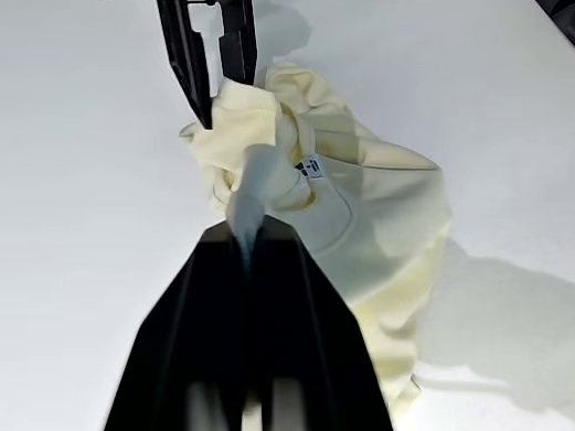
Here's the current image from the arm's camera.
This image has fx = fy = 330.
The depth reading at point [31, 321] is 29.1 cm.
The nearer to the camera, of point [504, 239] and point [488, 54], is point [504, 239].
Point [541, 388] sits 20.3 cm from the camera.
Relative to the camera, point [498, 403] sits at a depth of 20.6 cm.
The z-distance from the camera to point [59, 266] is 30.1 cm.
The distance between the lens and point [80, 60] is 37.0 cm.
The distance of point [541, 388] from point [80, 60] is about 50.4 cm.
